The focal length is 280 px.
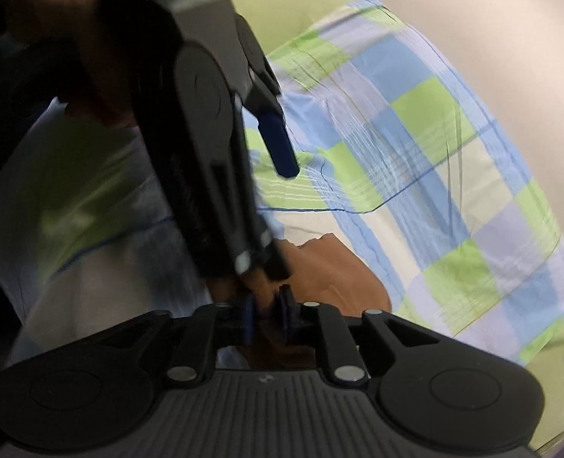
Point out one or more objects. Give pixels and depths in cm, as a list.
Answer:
- garment (334, 271): 20.9 cm
- sheet (445, 167): 54.6 cm

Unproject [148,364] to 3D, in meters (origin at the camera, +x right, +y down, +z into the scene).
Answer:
(-0.033, 0.034, 0.060)

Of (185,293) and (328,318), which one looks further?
(185,293)

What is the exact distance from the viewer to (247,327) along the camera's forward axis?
9.4 centimetres

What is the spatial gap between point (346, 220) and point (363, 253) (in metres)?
0.059

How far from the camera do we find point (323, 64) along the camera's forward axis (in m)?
0.626

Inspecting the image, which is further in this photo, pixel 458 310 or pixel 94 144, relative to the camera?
pixel 458 310

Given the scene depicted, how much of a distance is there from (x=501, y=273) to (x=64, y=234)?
0.722 meters

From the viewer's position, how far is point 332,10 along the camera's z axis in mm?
632

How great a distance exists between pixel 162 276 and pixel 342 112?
0.611m

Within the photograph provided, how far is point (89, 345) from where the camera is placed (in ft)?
0.183

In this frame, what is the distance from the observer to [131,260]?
0.142m

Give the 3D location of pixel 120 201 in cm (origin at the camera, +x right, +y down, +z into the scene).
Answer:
(-9.6, -1.6, 15.1)

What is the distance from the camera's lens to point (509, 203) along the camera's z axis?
48.8 centimetres

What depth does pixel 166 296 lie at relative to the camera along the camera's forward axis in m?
0.142

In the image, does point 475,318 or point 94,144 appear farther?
point 475,318

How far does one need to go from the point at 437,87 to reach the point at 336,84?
249mm

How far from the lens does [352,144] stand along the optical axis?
628 mm
